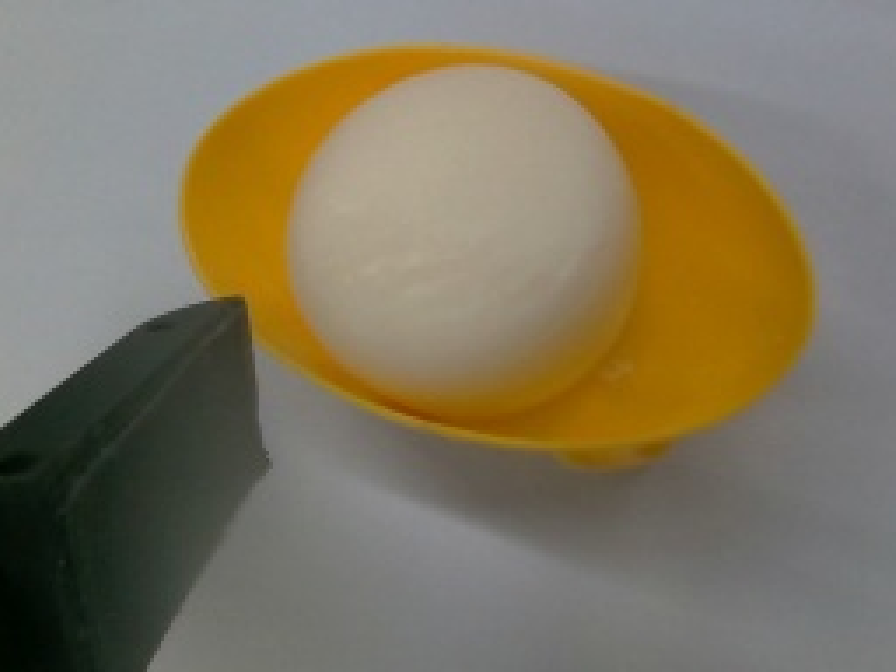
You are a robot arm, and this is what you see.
Q1. To protect a centred gripper from the yellow cup, on which side should a bumper pad go, left or right?
A1. right

Q2. With the camera looking straight north, which compass direction, west or east, leads from the white egg located at x=463, y=236 toward the yellow cup?
A2. east

